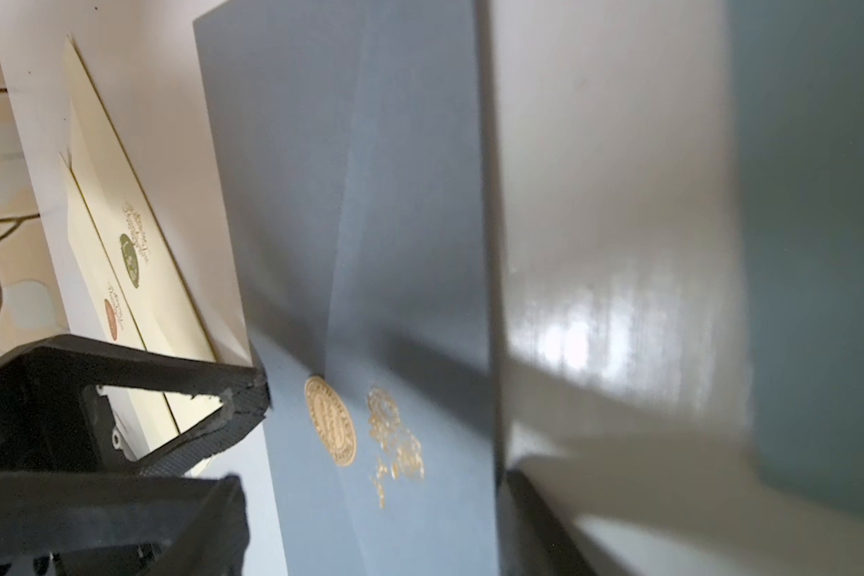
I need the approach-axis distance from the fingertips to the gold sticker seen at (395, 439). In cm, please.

2.2 cm.

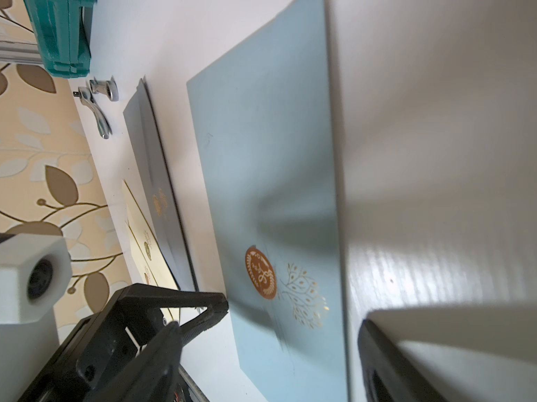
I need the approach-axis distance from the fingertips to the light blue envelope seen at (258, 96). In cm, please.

5.0 cm.

